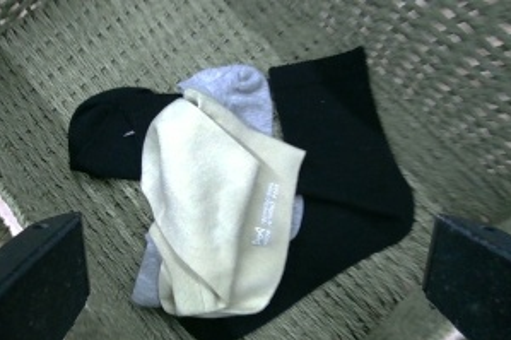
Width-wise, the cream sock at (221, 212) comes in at 4 inches.
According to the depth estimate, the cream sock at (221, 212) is 9 inches from the camera.
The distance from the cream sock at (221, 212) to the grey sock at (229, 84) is 4 inches.
